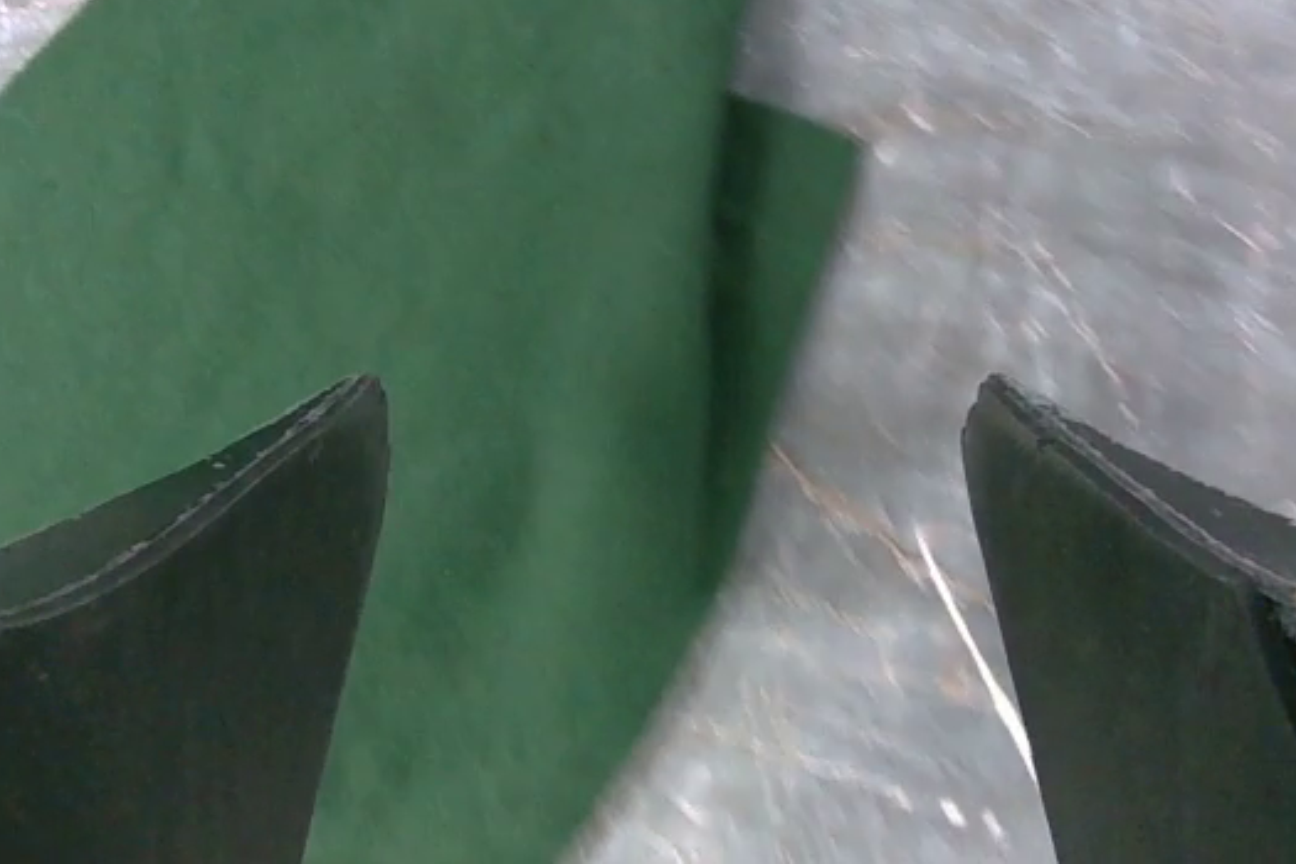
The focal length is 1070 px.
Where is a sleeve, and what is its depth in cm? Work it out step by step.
Pixel: (383, 124)
Opposite edges: (29, 63), (657, 705)
Apparent size = √((657 − 29)² + (705 − 63)²) = 898 px
Physical size ≈ 19.4 cm
Distance = focal length × physical size ÷ apparent size = 1070 × 19.4 ÷ 898 = 23.1 cm
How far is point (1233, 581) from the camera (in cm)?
7.8
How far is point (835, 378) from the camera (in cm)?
19.9
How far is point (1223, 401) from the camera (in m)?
0.186
